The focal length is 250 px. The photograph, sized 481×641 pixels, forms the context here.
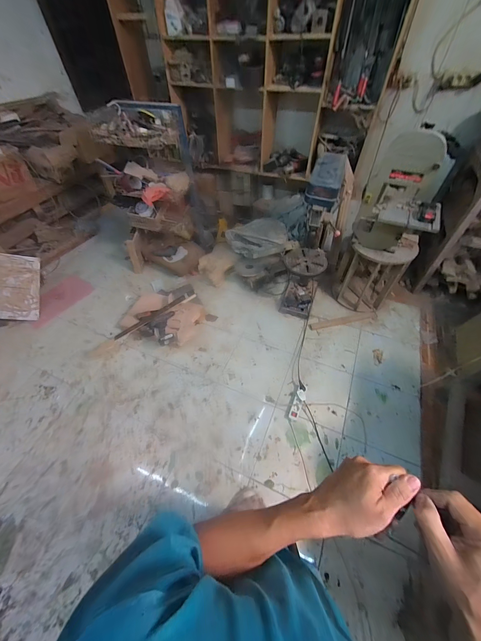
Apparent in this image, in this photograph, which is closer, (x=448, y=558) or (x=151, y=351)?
(x=448, y=558)

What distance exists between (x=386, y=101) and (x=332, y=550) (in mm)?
2535

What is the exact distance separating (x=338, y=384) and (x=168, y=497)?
45.13 inches

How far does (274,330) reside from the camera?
5.922 ft

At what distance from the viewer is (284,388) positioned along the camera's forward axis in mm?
1542

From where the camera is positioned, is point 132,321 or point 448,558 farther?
point 132,321

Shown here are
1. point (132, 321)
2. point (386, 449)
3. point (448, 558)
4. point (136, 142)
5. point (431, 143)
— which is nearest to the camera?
point (448, 558)

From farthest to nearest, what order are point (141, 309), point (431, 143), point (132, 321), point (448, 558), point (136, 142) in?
point (141, 309), point (132, 321), point (136, 142), point (431, 143), point (448, 558)

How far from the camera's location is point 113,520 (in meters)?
1.171

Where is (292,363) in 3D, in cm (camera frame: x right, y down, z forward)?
(34.8, 28.7, 163.2)

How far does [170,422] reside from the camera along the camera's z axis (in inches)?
57.74

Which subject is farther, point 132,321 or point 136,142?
point 132,321

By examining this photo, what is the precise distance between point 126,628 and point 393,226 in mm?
1767

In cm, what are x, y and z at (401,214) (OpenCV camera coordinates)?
(89.1, -58.7, 136.0)

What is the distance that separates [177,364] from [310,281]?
1.175 meters

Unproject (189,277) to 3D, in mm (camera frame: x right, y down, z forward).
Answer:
(-454, -384, 2183)

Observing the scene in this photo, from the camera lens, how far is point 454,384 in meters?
1.278

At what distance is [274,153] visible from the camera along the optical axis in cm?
202.6

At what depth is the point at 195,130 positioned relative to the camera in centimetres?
207.0

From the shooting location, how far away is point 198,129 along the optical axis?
206.8 cm

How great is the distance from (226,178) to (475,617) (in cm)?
251.9

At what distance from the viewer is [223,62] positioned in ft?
5.334

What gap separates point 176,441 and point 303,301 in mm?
1253
